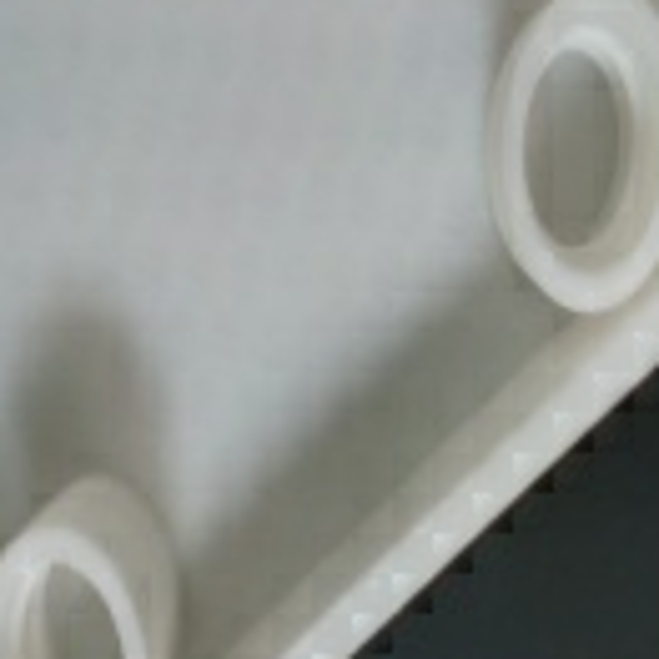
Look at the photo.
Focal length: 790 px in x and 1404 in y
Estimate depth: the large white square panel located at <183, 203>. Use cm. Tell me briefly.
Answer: Close to 17.3 centimeters.
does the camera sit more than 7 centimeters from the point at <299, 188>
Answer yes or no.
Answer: Yes
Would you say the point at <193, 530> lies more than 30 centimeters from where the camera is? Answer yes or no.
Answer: No
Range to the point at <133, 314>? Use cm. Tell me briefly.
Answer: 17.6 centimeters from the camera.
